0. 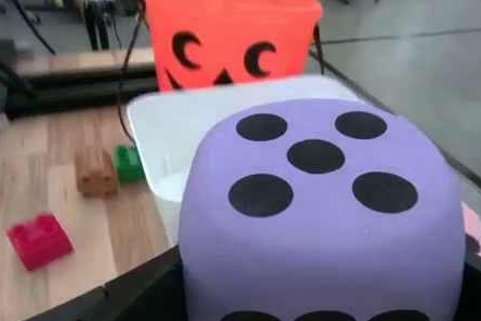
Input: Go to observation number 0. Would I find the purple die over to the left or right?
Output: Right.
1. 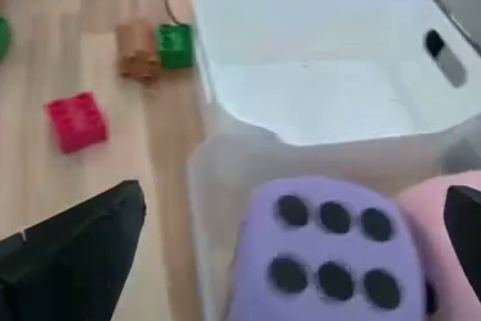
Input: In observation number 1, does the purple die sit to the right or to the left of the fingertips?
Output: Right.
